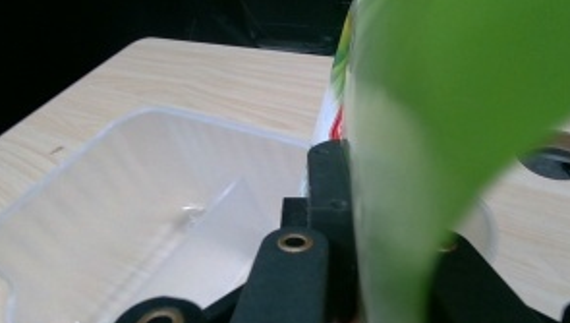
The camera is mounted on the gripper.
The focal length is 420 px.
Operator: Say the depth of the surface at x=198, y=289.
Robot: 24.4 centimeters
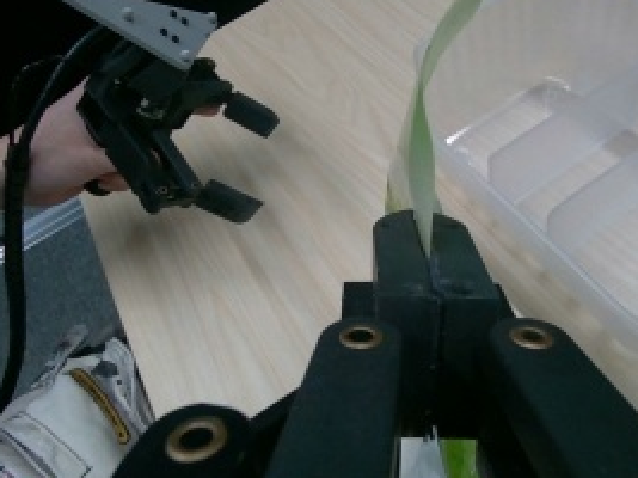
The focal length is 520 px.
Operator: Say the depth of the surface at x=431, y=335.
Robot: 8.0 centimeters
